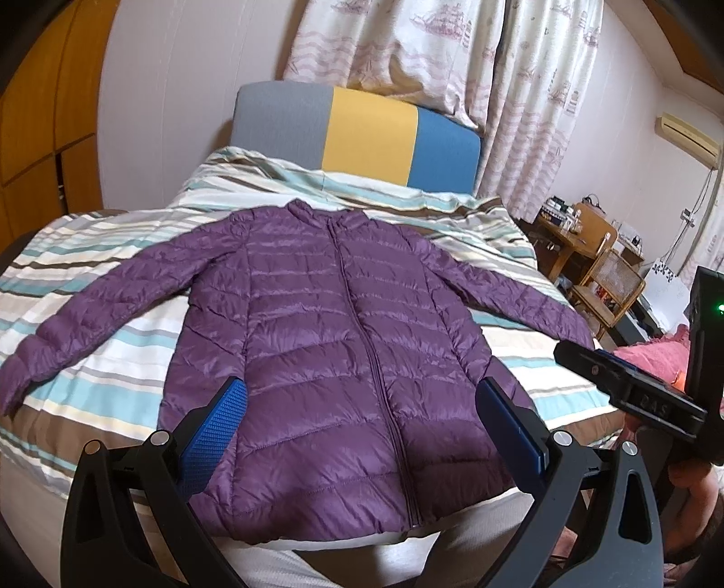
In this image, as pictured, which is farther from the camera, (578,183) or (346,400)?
(578,183)

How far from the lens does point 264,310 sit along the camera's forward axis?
0.33 m

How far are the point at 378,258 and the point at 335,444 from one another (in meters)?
0.37

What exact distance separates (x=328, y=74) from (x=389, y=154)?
502 millimetres

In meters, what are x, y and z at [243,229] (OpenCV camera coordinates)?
(-0.217, -0.132, 0.461)

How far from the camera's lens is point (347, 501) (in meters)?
0.19

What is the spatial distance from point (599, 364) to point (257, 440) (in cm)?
26.5

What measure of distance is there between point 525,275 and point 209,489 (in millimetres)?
838

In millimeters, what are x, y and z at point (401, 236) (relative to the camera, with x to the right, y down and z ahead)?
(81, -143, 589)

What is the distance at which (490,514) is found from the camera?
0.21m

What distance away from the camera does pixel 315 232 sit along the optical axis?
1.736 ft

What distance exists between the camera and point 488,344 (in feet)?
1.36

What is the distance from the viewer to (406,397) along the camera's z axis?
0.945 ft

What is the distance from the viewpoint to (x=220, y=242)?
1.367 feet

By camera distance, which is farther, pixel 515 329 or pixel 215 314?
pixel 515 329

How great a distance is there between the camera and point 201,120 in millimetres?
990

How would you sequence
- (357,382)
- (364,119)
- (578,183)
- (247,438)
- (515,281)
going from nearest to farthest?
(247,438)
(357,382)
(515,281)
(364,119)
(578,183)
